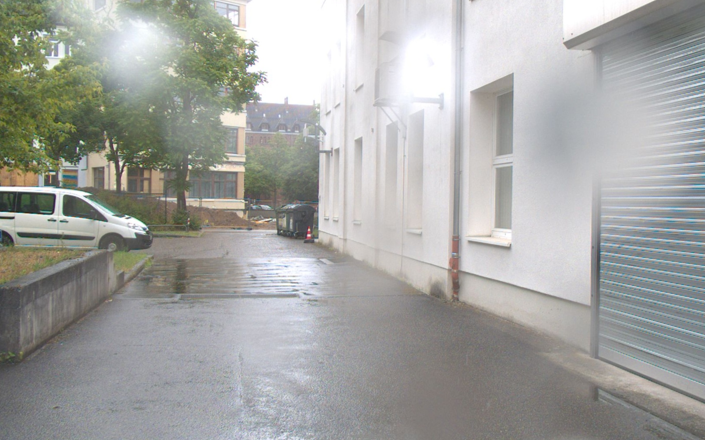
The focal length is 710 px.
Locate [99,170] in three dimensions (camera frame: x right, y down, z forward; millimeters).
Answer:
(-23032, -4359, 65079)

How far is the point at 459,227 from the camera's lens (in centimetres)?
1176

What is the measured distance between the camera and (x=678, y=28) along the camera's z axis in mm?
6245

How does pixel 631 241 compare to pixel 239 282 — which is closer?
pixel 631 241

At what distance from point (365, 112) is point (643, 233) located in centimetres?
1296

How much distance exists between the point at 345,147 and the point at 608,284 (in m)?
14.8

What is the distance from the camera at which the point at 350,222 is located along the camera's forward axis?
2113cm

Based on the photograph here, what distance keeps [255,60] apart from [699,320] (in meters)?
36.4

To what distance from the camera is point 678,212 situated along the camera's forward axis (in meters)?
6.22

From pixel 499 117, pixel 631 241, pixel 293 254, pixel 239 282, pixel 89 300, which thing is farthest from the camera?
pixel 293 254

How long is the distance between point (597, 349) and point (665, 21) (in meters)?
3.28

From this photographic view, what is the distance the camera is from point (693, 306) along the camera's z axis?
237 inches

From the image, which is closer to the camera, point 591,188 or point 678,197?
point 678,197

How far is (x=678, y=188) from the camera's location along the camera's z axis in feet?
20.5

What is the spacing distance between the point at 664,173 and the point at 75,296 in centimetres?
718

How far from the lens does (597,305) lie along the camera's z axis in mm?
7583

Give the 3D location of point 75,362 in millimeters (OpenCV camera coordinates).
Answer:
(-2643, 1295, 6844)

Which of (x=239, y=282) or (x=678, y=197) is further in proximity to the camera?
(x=239, y=282)

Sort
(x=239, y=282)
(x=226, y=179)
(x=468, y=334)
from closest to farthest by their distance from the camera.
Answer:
(x=468, y=334) < (x=239, y=282) < (x=226, y=179)

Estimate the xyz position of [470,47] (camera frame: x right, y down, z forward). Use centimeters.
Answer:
(192, -269, 1148)

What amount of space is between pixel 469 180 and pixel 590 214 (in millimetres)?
3859

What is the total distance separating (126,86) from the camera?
3919cm

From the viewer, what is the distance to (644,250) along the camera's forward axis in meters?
6.70
